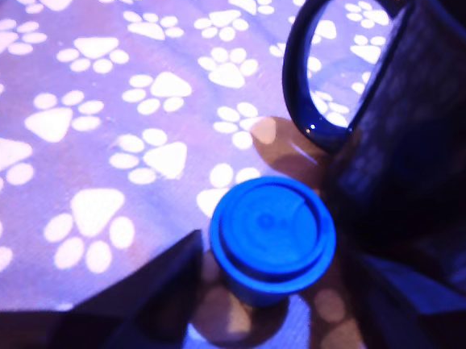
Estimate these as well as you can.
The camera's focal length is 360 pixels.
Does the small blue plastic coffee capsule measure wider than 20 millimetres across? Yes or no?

Yes

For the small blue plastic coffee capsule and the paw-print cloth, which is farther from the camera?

The paw-print cloth

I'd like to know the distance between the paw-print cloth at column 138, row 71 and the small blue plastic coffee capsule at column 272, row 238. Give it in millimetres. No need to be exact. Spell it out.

One hundred thirty-two millimetres

